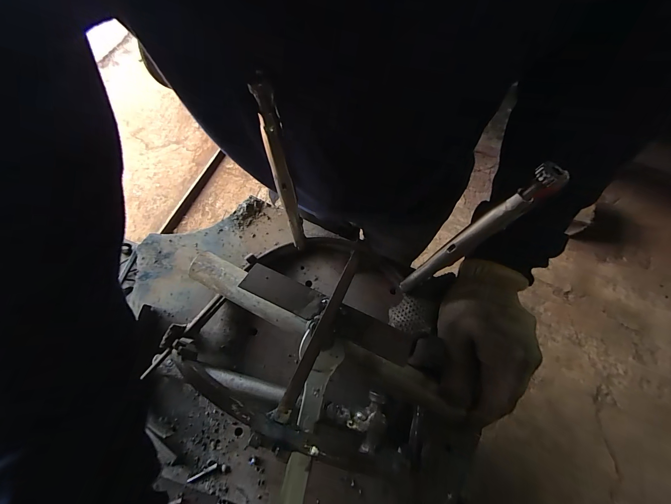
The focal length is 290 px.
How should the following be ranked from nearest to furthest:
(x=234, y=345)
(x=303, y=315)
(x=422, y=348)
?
(x=303, y=315) → (x=422, y=348) → (x=234, y=345)

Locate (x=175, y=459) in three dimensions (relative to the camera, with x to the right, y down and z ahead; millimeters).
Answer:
(-153, 199, 278)

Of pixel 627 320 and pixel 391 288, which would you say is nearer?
pixel 391 288

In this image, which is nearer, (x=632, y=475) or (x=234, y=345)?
(x=234, y=345)

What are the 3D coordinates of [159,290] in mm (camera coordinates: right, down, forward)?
(-197, 43, 327)

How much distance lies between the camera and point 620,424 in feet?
3.366

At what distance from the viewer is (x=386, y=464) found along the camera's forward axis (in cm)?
28.0

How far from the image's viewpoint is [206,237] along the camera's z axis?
0.347 m

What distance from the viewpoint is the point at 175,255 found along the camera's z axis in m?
0.340

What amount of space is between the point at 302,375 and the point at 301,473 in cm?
7.7

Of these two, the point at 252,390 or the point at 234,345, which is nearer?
the point at 252,390

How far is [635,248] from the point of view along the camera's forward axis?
4.123 ft

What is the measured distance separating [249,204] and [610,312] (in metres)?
1.517

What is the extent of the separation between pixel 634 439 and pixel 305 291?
1.572 meters

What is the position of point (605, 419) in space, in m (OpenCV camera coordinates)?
(0.973, 0.602, 1.046)

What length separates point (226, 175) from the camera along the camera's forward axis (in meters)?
1.350

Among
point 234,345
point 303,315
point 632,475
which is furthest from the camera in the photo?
point 632,475

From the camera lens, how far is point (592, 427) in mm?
1041

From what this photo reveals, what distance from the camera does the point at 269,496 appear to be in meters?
0.273

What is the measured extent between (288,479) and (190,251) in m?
0.251

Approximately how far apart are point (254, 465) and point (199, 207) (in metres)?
1.201

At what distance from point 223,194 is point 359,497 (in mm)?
1267

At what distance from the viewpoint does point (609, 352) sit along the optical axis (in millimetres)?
1129
